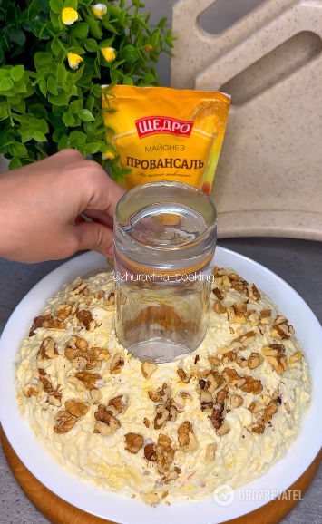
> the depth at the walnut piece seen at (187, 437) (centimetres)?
approximately 52.0 cm
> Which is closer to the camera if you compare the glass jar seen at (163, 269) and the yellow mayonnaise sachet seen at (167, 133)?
the glass jar
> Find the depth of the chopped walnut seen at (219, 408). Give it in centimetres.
approximately 53.4 cm
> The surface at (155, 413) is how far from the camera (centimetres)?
approximately 52.9 cm
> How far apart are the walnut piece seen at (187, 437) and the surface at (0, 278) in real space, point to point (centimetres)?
approximately 29.7 cm
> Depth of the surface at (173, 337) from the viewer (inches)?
approximately 22.4 in
